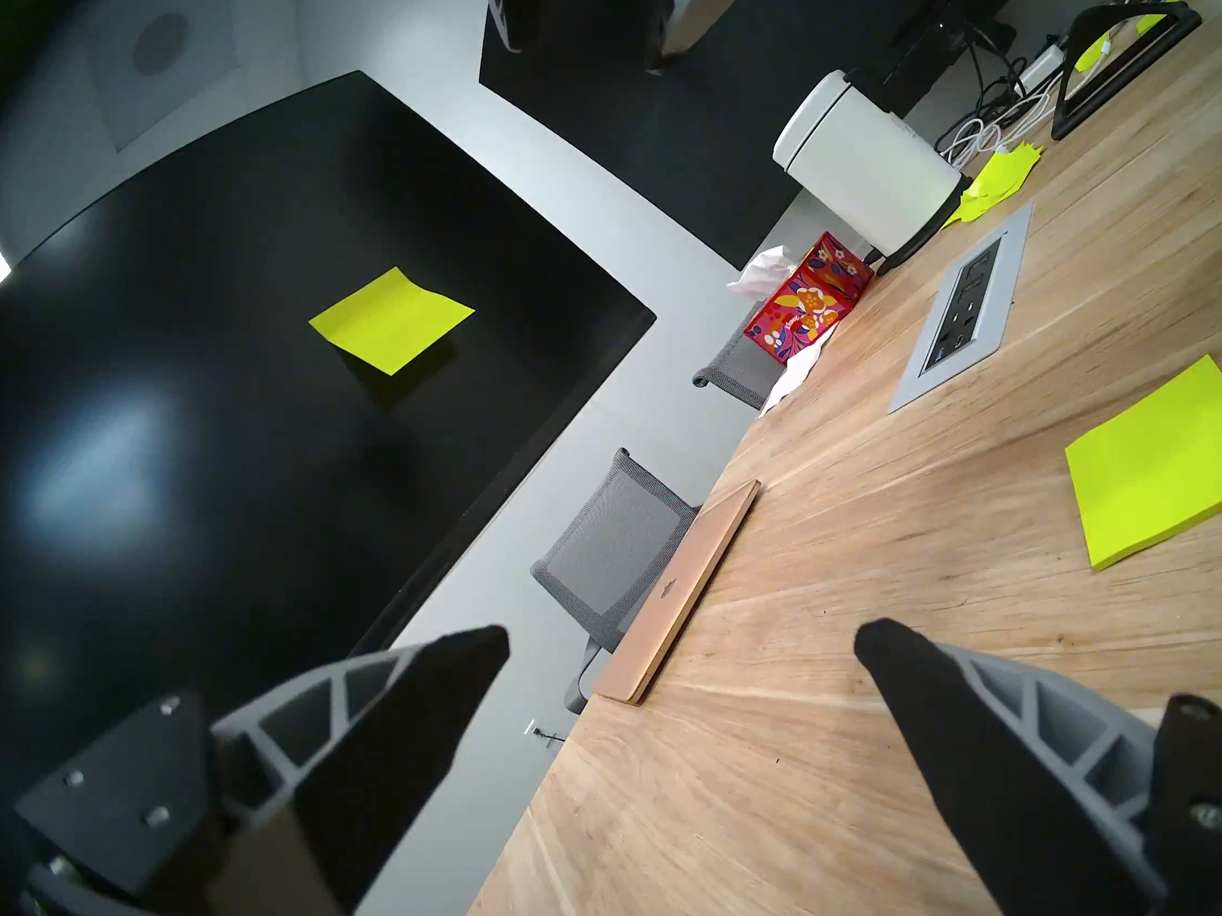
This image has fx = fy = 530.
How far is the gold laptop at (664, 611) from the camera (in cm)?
68.2
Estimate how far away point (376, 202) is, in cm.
36.6
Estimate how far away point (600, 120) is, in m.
1.298
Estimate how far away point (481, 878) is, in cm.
204.0
